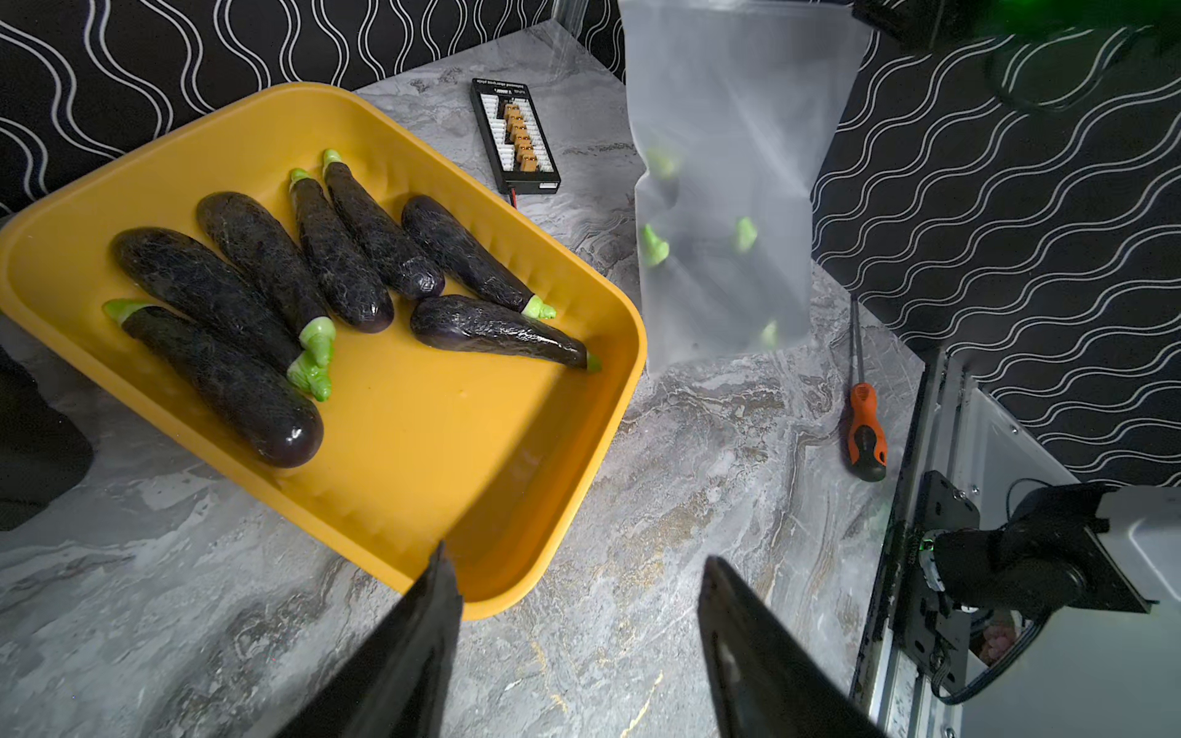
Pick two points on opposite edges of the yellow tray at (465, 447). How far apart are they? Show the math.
Real size ≈ 35.3 cm
Opposite edges: (117, 160), (583, 496)
Size in the image = √((583 - 117)² + (496 - 160)²) = 575 px
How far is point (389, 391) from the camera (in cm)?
32.0
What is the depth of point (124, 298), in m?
0.271
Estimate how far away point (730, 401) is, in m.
0.430
